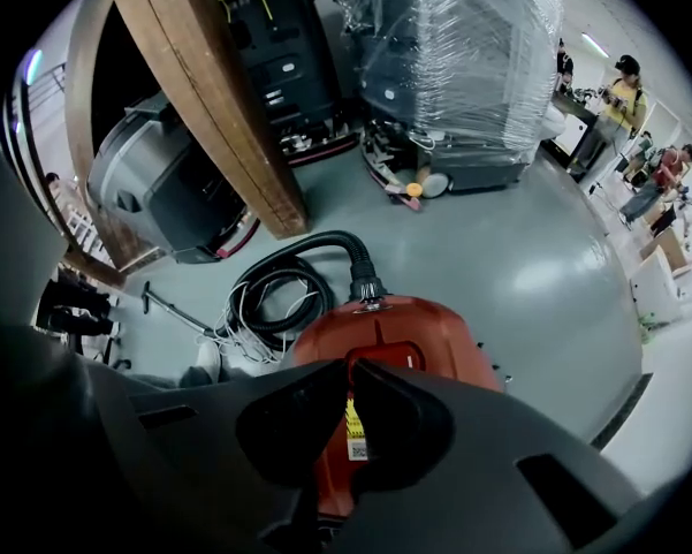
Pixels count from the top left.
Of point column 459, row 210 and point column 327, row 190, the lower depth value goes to point column 459, row 210.
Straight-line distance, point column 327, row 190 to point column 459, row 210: 67 centimetres.
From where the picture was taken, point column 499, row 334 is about 50 centimetres away.
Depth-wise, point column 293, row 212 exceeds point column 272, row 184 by 13 centimetres.
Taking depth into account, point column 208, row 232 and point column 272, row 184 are 38 centimetres apart.
